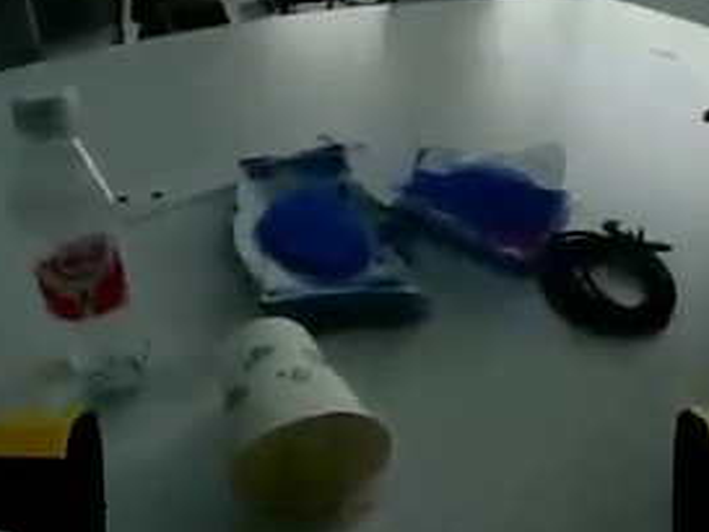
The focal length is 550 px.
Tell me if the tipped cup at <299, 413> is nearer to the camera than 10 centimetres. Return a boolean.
false

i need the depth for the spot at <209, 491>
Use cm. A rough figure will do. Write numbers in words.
twenty-six centimetres

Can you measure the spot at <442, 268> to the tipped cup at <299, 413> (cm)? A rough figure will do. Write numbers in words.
twenty-one centimetres

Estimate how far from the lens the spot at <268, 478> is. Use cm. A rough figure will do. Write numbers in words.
twenty-four centimetres

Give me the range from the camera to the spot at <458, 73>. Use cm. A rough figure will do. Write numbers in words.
seventy-three centimetres

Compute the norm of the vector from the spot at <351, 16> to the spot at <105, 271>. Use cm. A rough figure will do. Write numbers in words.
ninety centimetres

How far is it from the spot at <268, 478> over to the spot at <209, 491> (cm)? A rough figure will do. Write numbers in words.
five centimetres

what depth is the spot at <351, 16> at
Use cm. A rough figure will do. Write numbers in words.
one hundred one centimetres

